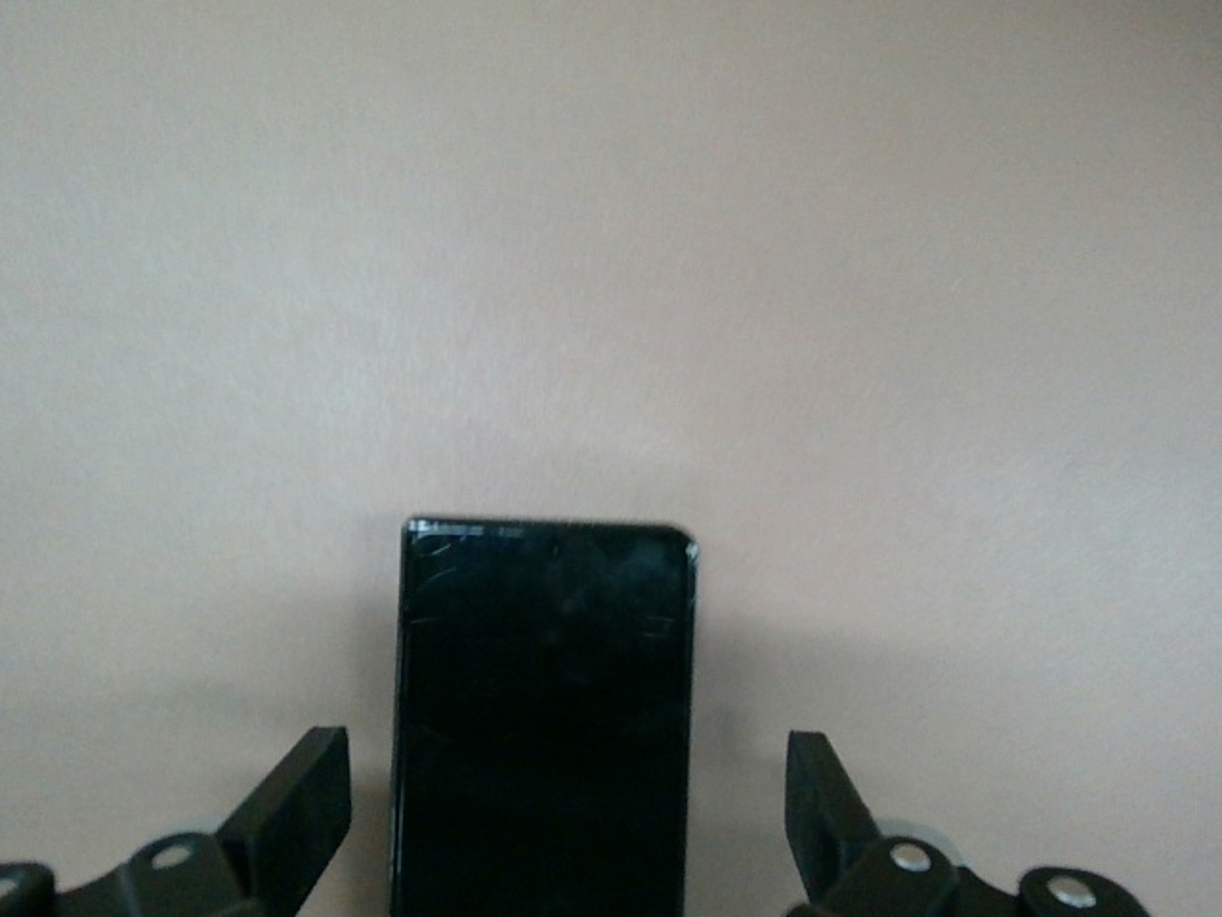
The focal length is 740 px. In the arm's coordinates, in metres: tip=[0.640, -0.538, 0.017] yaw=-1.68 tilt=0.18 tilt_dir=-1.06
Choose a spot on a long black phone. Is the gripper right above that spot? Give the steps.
Long black phone: at (545, 698)
Where the gripper would land: (570, 746)
Gap right in the picture: about -0.005 m
Gap up in the picture: about 0.012 m
Picture right, in the arm's axes = (cos(yaw), sin(yaw)) = (cos(-1.68), sin(-1.68)) = (-0.109, -0.994)
Picture up, in the arm's axes = (-sin(yaw), cos(yaw)) = (0.994, -0.109)
Move = gap right * picture right + gap up * picture up = -0.005 * (-0.109, -0.994) + 0.012 * (0.994, -0.109) = (0.012, 0.004) m
New position = tip + move = (0.640, -0.538) + (0.012, 0.004) = (0.652, -0.534) m
Distance to move = sqrt(0.012^2 + 0.004^2) = 0.013 m
Lined up (within 0.02 m)? 0.013 < 0.02, so yes
